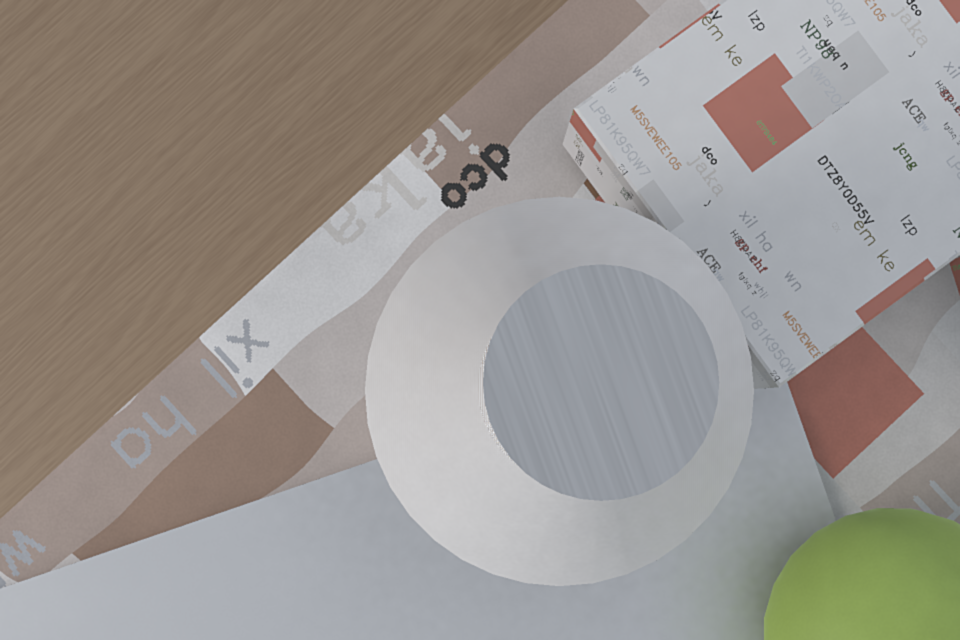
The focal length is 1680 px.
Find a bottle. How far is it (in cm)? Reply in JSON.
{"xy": [559, 391], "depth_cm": 21.3}
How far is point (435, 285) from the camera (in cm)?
31.2
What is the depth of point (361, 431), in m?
0.515
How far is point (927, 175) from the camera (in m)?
0.452
